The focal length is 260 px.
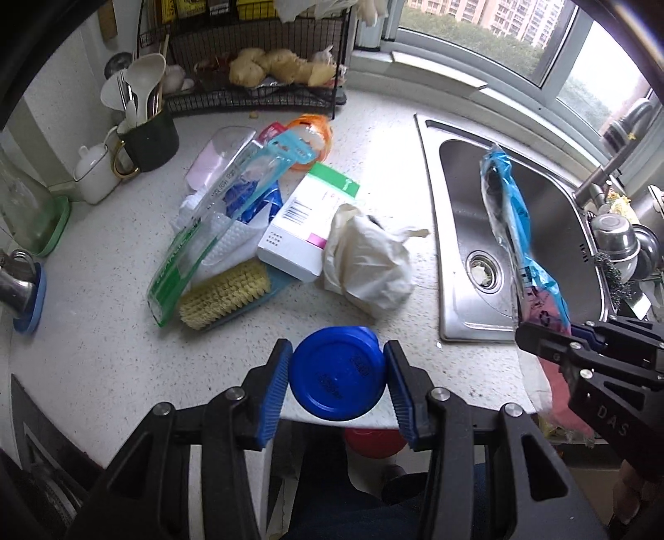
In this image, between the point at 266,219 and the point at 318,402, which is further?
the point at 266,219

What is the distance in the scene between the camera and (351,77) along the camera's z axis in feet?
1.258

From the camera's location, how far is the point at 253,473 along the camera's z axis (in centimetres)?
15.4

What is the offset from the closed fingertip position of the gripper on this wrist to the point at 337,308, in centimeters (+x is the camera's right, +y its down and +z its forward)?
(0.2, -0.9, 8.9)

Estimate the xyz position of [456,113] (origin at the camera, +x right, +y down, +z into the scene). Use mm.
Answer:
(273, -373, 432)

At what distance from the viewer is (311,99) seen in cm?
31.2

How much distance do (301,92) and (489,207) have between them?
0.335 m

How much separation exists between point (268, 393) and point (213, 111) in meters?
0.461

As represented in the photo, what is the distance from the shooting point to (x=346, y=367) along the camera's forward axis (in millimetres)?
95

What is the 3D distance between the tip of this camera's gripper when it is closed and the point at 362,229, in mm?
80

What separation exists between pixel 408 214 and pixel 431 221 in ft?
0.095

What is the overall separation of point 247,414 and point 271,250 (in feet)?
0.446

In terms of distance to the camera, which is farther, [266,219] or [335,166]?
[335,166]

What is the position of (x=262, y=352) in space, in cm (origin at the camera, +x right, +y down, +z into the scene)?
(-6.0, 6.0, 19.5)

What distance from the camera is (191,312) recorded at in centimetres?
17.7

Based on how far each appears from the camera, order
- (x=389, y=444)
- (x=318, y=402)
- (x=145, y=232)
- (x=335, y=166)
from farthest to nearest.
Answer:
(x=389, y=444)
(x=335, y=166)
(x=145, y=232)
(x=318, y=402)

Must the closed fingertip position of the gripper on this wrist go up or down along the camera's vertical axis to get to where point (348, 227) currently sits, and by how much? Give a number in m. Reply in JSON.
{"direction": "up", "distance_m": 0.070}

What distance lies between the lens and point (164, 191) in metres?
0.251

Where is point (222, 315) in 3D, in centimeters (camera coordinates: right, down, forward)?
(-9.4, 3.0, 19.3)

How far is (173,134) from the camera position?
263 millimetres

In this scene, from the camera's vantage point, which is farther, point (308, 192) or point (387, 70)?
point (387, 70)

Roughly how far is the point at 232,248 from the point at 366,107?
0.375 metres

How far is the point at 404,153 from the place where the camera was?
13.06 inches

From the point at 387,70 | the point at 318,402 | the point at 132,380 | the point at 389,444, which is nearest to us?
the point at 318,402

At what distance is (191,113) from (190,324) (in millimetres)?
384

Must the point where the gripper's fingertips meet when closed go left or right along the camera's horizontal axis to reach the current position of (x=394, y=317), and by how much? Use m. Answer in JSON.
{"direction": "right", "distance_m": 0.053}

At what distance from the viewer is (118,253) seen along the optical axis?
0.210 m
